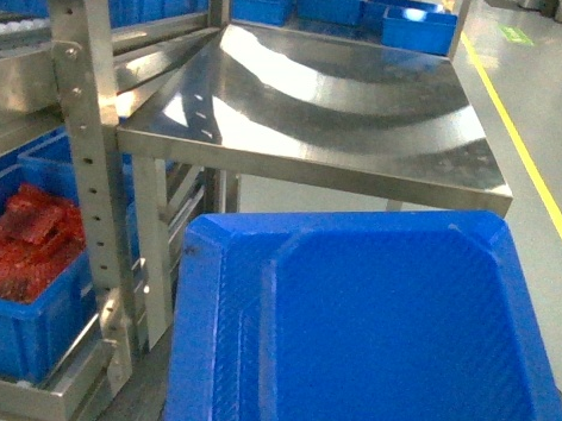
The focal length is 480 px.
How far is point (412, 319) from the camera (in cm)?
6.4
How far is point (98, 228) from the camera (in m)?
0.733
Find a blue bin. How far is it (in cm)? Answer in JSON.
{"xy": [419, 383], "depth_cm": 6.2}
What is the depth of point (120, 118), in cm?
71.7
